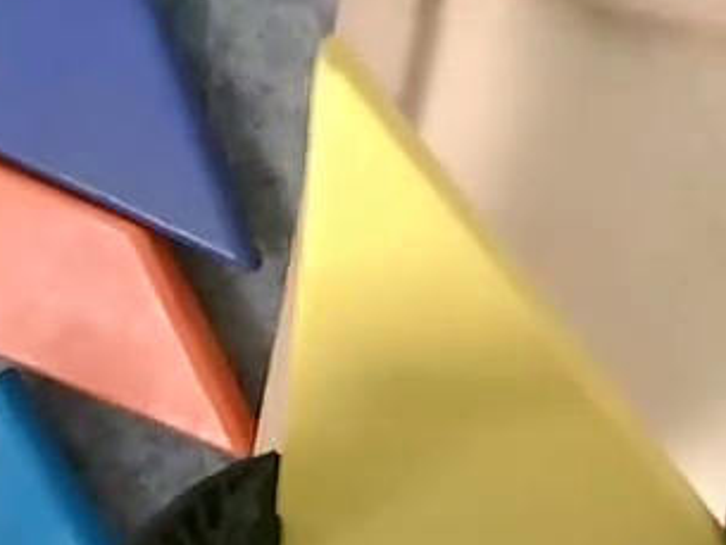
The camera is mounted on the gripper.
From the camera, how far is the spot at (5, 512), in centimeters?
15.6 cm.
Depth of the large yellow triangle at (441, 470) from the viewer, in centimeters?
10.9 cm.
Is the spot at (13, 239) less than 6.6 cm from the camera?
No.
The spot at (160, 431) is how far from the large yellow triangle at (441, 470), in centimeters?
6.3 cm.
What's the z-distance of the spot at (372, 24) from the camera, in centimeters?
13.9 cm.
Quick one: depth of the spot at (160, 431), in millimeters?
160 mm.
